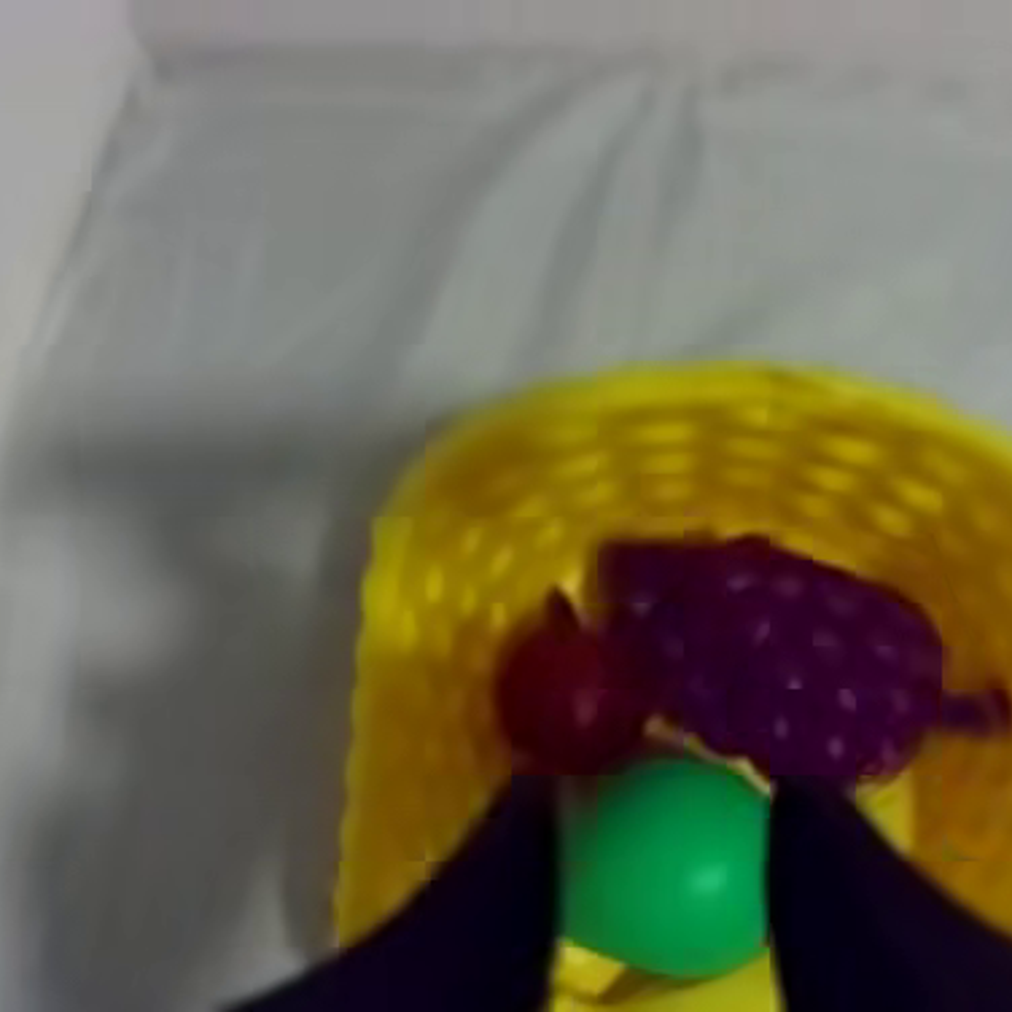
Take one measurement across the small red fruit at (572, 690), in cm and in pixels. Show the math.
Real span ≈ 4.4 cm
Edge pixels: (512, 744), (611, 657)
Span in pixels = √((611 − 512)² + (744 − 657)²) = 132 px
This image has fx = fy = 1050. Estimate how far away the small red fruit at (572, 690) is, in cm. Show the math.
Depth = focal length × real span / span in pixels = 1050 × 4.4 / 132 = 35.0 cm
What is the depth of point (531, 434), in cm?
28.3
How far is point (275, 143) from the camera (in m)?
0.421
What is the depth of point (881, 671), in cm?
31.1
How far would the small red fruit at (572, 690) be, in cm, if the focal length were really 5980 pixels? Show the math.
Depth = focal length × real span / span in pixels = 5980 × 4.4 / 132 = 199.3 cm
